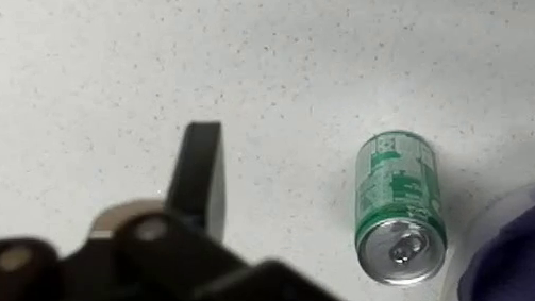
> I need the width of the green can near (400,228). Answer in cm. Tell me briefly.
The estimated width of the green can near (400,228) is 5.2 cm.
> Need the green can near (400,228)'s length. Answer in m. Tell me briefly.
In real life, the green can near (400,228) is about 0.105 m long.
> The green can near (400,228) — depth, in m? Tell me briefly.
The camera sees the green can near (400,228) at a depth of 0.470 m.
